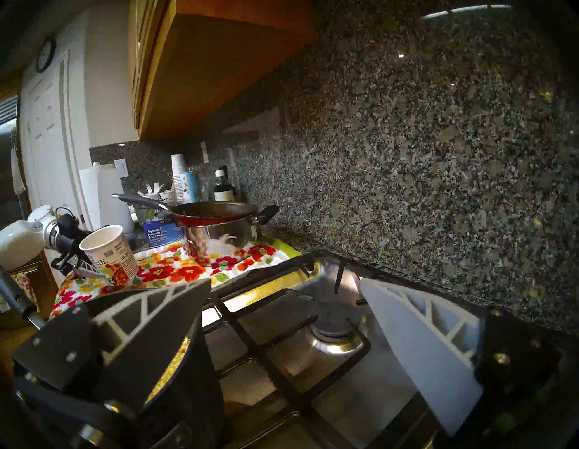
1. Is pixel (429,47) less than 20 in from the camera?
Yes.
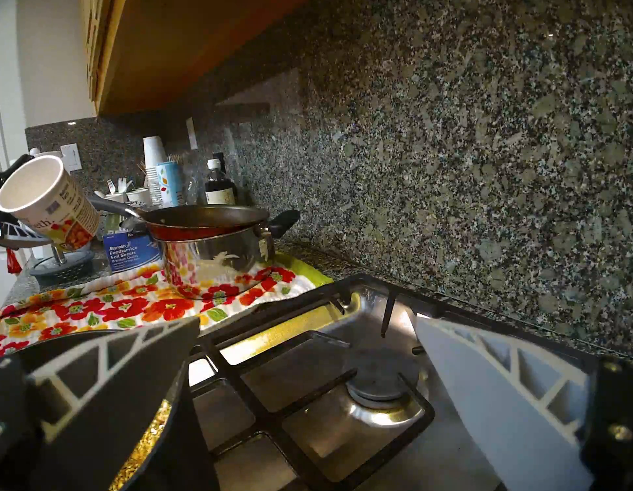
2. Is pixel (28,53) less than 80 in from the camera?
Yes.
